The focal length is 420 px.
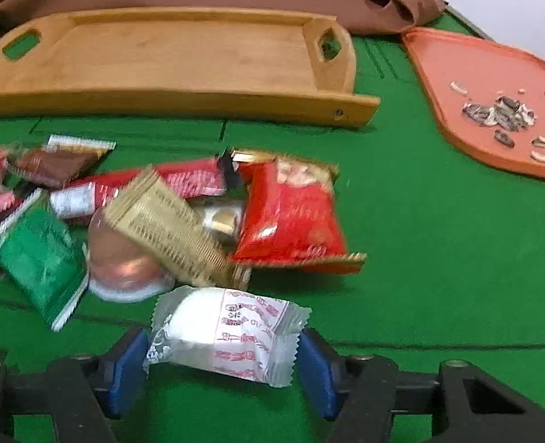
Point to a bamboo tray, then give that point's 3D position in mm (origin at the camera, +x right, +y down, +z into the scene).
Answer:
(160, 105), at (-85, -90, 315)

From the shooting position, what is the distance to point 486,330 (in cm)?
19.8

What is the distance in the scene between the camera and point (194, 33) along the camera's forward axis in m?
0.459

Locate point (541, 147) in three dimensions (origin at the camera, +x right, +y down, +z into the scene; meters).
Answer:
(0.257, -0.070, 0.344)

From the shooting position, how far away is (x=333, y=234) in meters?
0.201

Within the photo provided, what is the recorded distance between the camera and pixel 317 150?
12.05 inches

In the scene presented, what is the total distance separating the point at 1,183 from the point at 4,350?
0.111m

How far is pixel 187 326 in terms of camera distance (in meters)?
0.132

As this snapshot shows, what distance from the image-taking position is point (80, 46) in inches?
16.56

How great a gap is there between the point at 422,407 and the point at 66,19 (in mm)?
579

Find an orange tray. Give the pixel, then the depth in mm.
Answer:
[516, 68], 513 mm

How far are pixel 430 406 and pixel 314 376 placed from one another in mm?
34

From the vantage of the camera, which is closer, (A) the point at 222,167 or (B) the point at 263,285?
(B) the point at 263,285

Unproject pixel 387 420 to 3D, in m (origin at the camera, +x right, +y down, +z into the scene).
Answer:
(0.022, 0.035, 0.070)

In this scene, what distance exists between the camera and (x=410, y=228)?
0.250 meters

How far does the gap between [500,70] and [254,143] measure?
401mm

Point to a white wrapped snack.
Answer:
(229, 335)

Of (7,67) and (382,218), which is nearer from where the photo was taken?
(382,218)

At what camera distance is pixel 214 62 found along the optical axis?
39.1 cm

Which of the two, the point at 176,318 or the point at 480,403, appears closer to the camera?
the point at 480,403
